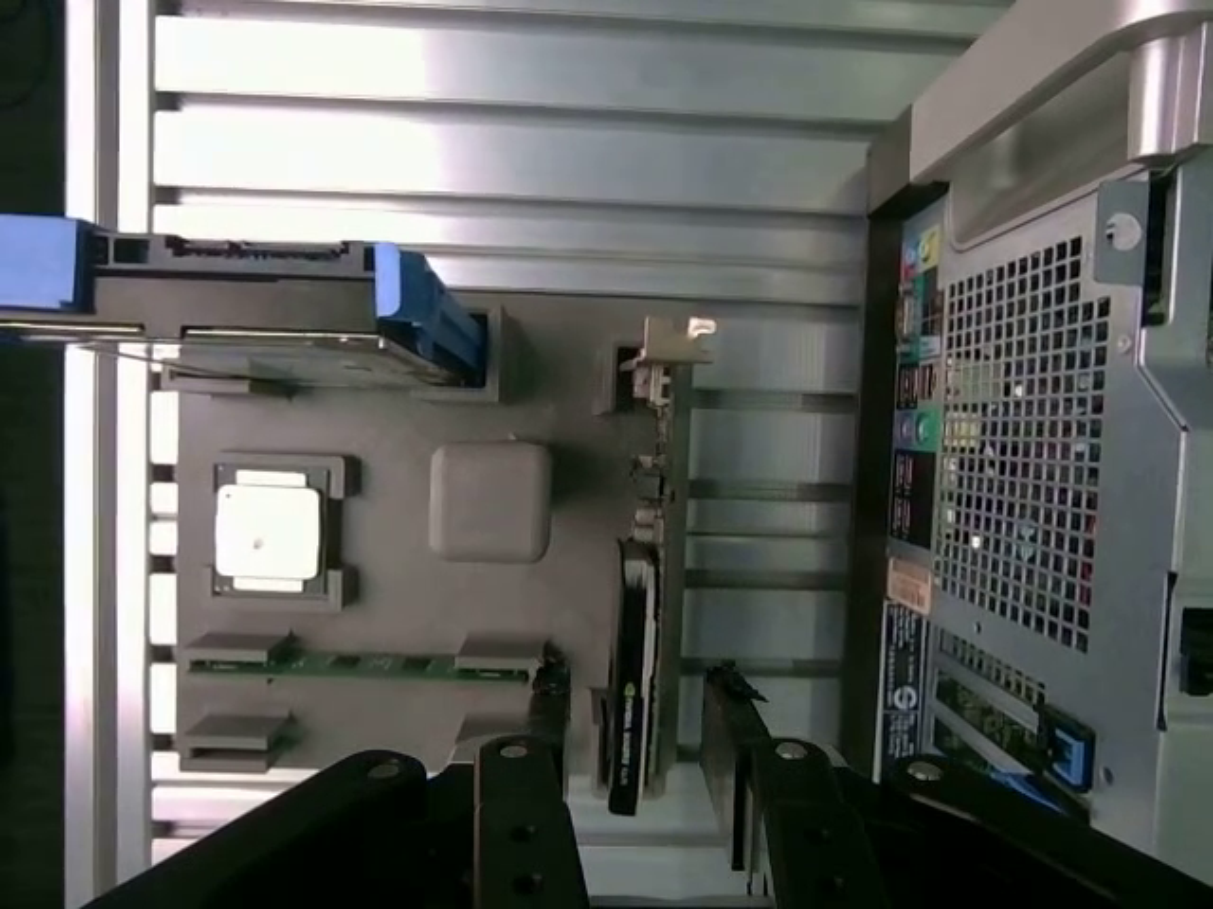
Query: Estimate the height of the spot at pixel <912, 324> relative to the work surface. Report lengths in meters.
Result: 0.031 m.
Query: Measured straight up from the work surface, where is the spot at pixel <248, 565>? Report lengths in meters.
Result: 0.023 m.
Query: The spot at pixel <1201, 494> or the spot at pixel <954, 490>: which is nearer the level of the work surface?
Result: The spot at pixel <954, 490>.
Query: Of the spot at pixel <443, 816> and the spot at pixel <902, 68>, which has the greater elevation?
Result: The spot at pixel <443, 816>.
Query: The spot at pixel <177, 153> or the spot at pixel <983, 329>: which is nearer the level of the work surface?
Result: The spot at pixel <177, 153>.
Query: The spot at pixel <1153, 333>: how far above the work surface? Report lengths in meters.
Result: 0.153 m.
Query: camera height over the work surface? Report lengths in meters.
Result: 0.327 m.
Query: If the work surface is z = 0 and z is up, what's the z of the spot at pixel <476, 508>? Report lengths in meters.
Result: 0.146 m.
